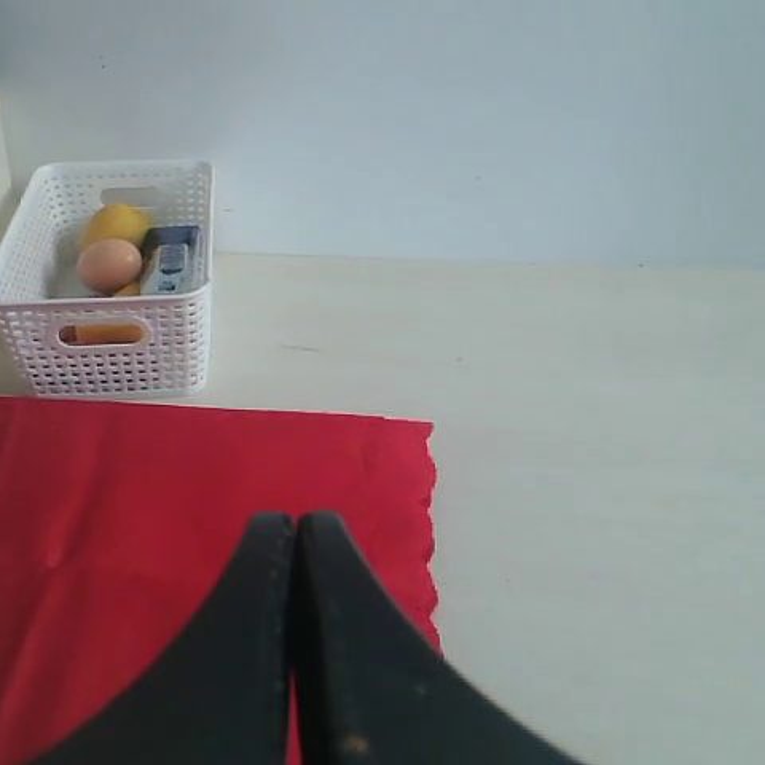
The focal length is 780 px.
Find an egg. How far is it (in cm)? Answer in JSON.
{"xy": [110, 262], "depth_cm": 60.3}
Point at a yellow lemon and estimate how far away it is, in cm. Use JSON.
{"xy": [118, 222], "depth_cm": 64.1}
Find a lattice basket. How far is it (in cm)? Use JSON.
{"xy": [160, 359], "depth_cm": 53.1}
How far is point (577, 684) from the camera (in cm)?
38.0
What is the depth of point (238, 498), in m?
0.466
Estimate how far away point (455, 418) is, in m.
0.530
